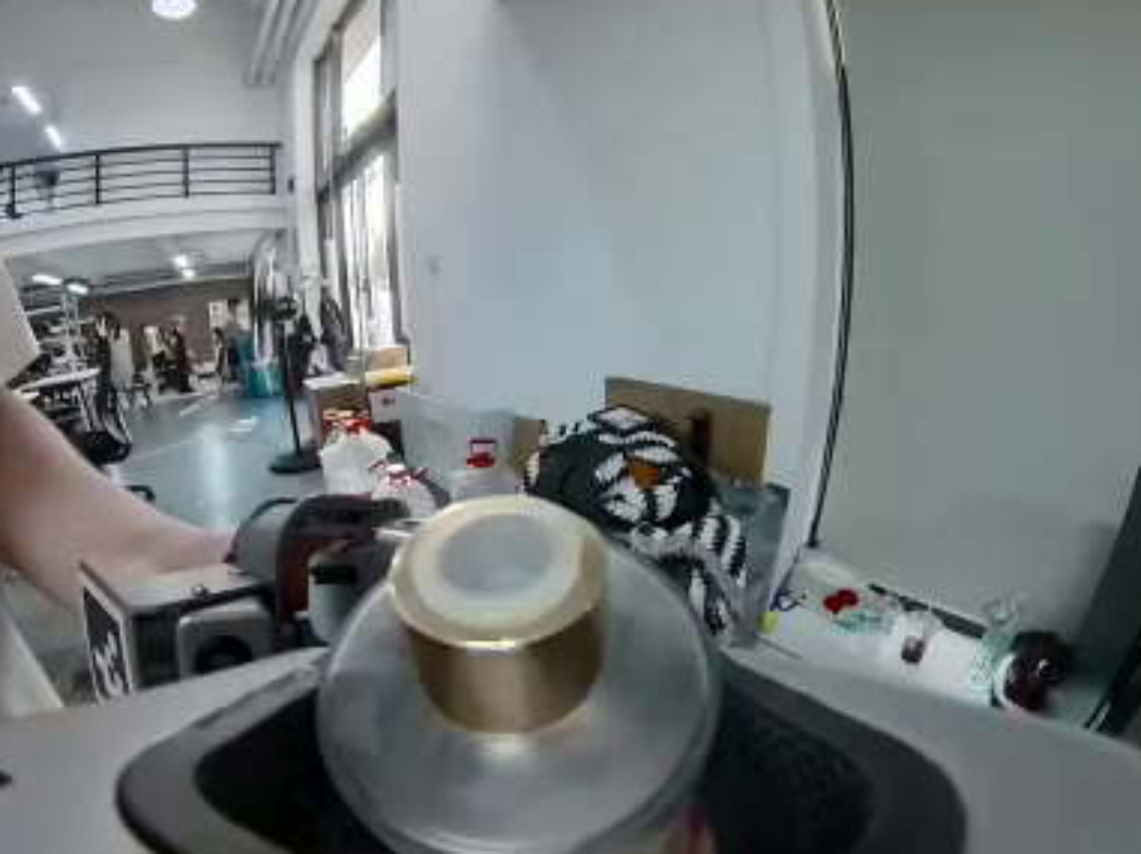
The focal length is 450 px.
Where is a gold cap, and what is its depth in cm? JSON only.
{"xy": [501, 630], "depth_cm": 6.6}
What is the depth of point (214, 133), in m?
4.914
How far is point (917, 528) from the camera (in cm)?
101.5
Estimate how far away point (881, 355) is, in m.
1.033
